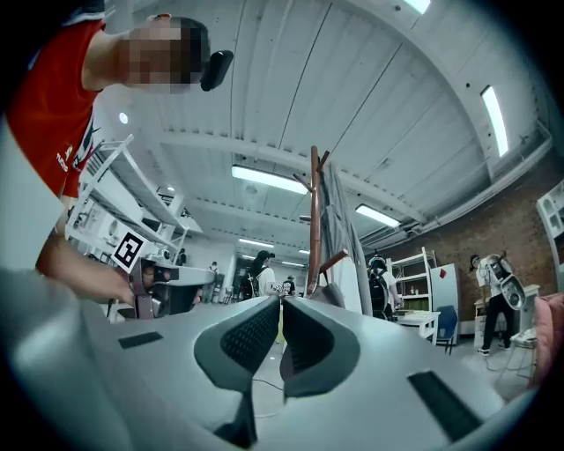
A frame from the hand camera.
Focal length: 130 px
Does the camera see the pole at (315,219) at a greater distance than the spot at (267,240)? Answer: no
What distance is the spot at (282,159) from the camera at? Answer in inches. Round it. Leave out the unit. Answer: 71
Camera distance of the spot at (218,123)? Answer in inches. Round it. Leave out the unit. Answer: 60
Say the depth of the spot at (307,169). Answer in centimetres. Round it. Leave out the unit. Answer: 190
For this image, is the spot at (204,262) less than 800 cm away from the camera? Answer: yes
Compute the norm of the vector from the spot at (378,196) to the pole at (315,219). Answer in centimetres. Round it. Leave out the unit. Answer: 244
